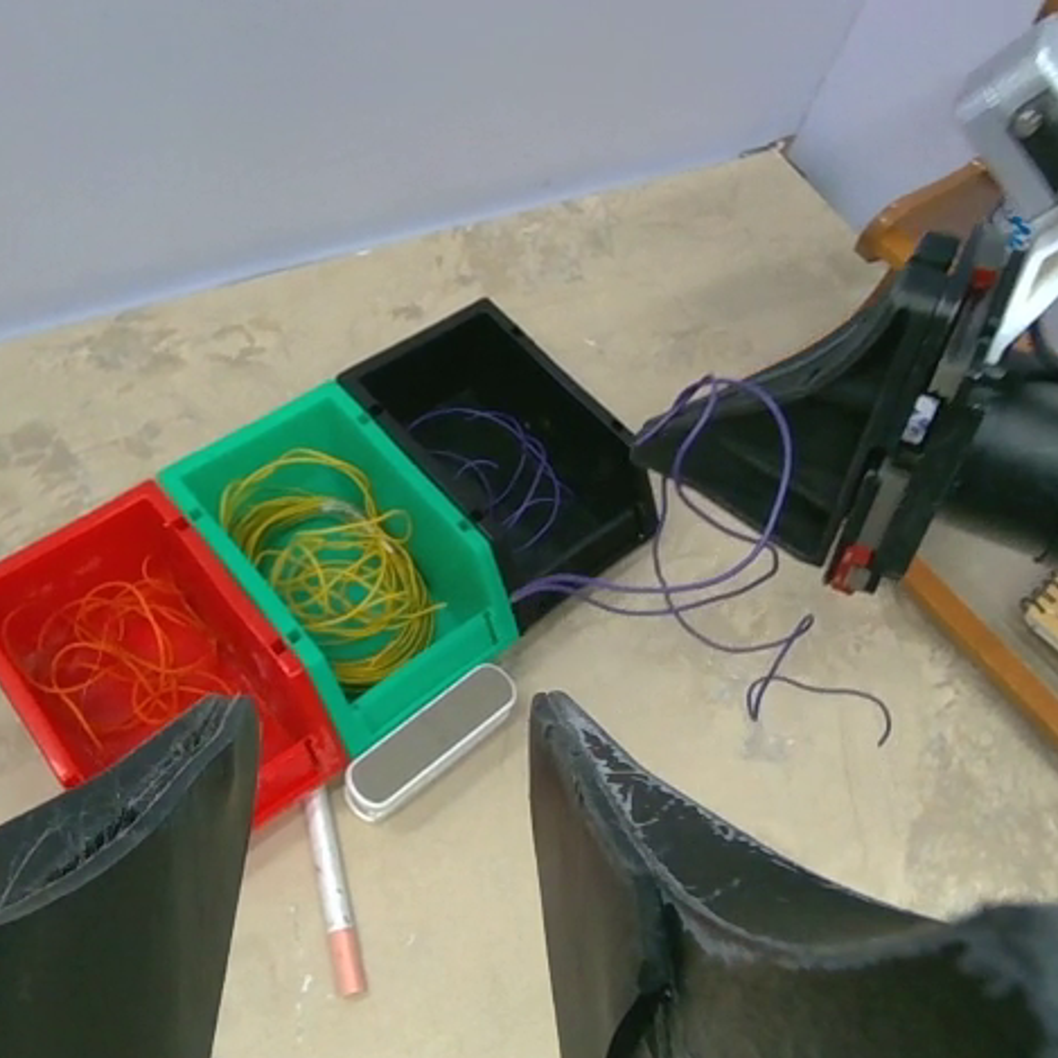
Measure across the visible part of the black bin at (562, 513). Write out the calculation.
Actual span: about 18.4 cm
Edges: (422, 330), (612, 565)
Span in pixels = sqrt((612 - 422)^2 + (565 - 330)^2) = 302 px
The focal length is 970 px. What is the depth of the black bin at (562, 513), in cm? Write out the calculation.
Depth = focal length * actual span / span in pixels = 970 * 18.4 / 302 = 59.1 cm
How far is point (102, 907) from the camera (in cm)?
7.8
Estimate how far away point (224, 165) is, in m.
0.64
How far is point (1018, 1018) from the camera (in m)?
0.03
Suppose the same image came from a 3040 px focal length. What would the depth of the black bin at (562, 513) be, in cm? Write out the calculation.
Depth = focal length * actual span / span in pixels = 3040 * 18.4 / 302 = 185.2 cm
